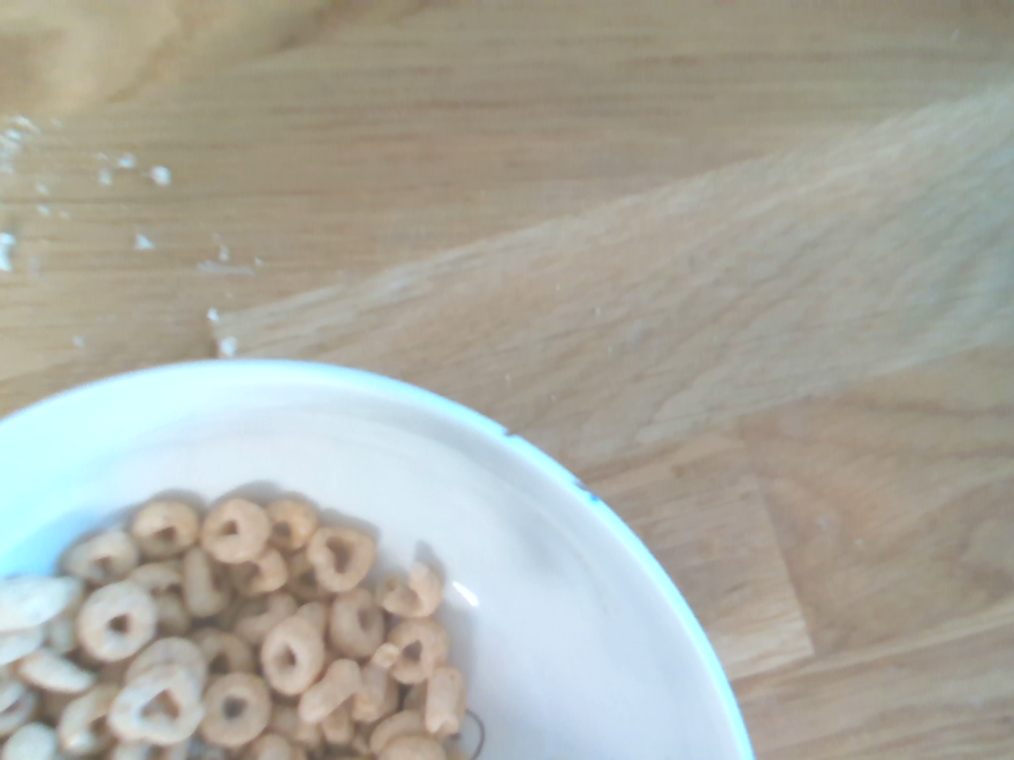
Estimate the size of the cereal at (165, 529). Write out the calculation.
Actual size ≈ 1.1 cm
Opposite edges: (165, 501), (165, 558)
Size in the image = 558 − 501 = 57 px
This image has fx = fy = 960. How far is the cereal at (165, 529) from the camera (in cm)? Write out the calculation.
Distance = focal length × actual size ÷ size in the image = 960 × 1.1 ÷ 57 = 18.5 cm
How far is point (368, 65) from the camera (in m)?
0.204
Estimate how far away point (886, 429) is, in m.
0.195
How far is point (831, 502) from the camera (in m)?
0.194
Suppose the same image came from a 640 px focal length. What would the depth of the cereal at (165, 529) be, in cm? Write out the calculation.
Distance = focal length × actual size ÷ size in the image = 640 × 1.1 ÷ 57 = 12.4 cm
